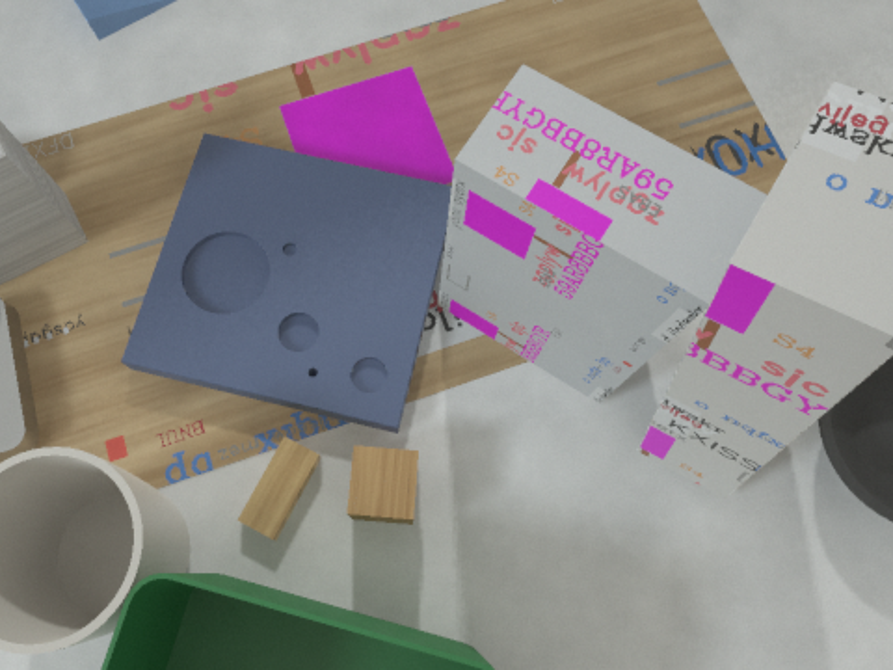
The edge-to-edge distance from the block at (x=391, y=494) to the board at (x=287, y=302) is 1.4 cm.
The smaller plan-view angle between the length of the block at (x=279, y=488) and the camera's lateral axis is 64 degrees.
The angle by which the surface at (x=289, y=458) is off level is 0 degrees.
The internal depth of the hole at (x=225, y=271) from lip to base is 0.5 cm.
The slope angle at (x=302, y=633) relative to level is 0 degrees.
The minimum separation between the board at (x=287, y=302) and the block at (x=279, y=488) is 1.7 cm.
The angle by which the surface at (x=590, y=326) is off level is 90 degrees.
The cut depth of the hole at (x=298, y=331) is 0.5 cm.
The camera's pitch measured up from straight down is 18 degrees.
